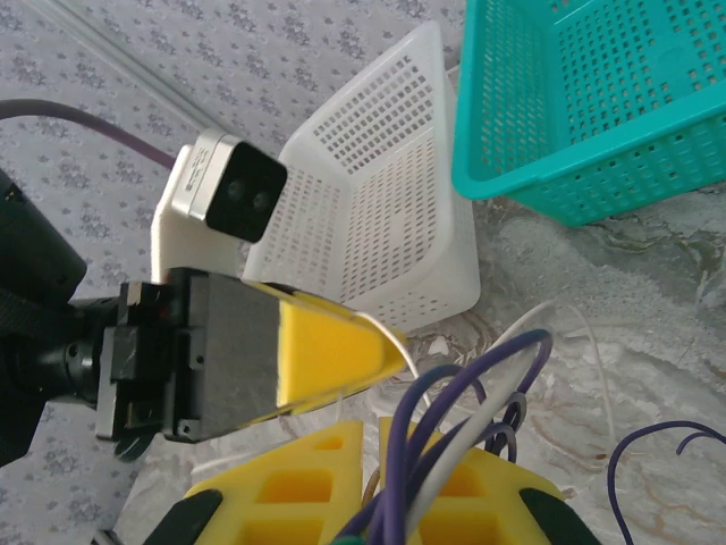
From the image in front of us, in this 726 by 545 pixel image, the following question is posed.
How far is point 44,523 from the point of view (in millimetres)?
643

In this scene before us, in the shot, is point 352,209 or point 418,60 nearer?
point 418,60

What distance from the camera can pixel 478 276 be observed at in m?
0.372

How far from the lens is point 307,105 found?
2.579 feet

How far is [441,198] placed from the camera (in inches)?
11.96

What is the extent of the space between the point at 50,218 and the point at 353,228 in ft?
1.640

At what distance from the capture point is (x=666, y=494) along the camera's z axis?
0.226 m

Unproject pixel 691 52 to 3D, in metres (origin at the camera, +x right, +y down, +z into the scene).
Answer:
(0.254, -0.171, 0.341)

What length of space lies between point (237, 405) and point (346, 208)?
18.56 inches

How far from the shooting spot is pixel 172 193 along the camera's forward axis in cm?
19.2

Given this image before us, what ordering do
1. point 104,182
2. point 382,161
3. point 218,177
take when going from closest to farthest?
point 218,177
point 382,161
point 104,182

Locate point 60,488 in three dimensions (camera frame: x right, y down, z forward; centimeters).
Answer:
(-45.8, 32.5, 66.0)

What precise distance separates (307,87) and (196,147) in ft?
2.016

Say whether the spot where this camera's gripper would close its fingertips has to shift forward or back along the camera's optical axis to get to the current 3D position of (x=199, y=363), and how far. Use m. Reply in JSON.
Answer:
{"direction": "forward", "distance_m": 0.071}

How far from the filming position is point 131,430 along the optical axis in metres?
0.160

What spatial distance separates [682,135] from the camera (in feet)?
0.769

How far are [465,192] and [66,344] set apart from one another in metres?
0.238

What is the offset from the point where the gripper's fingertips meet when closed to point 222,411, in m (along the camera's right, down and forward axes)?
(-0.050, 0.013, 0.060)

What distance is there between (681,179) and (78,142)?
83.5 centimetres

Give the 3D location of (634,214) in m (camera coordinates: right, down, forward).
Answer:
(0.193, -0.042, 0.314)

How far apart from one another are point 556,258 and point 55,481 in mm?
760

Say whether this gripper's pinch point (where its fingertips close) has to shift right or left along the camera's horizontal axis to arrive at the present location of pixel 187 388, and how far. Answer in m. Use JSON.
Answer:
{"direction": "left", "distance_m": 0.069}

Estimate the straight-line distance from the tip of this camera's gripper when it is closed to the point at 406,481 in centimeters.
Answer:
2.8

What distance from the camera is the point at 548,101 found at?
422 millimetres

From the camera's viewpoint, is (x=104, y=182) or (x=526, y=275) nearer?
(x=526, y=275)

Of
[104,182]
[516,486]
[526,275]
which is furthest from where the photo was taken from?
[104,182]
